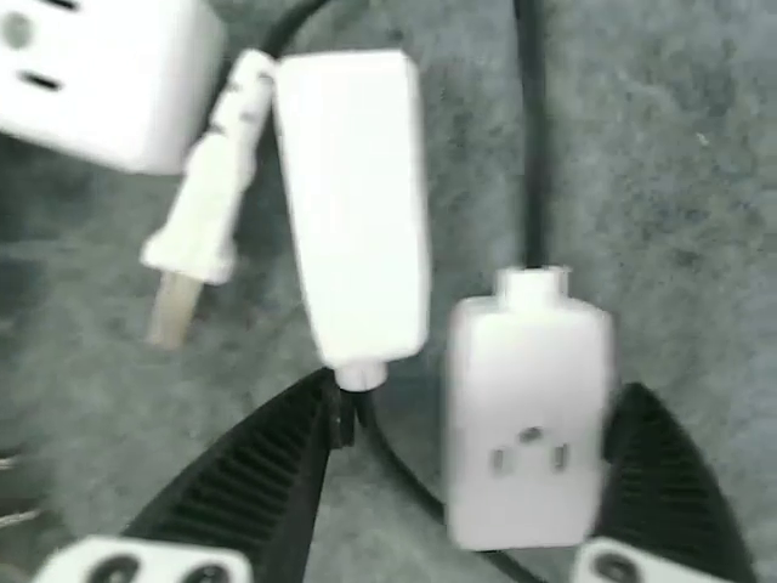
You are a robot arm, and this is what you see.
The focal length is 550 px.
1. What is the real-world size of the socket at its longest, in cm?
5.9
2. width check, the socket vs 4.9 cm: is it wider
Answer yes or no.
No.
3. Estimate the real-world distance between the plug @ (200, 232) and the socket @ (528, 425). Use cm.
7.3
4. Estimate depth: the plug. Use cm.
9.7
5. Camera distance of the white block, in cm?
9.4
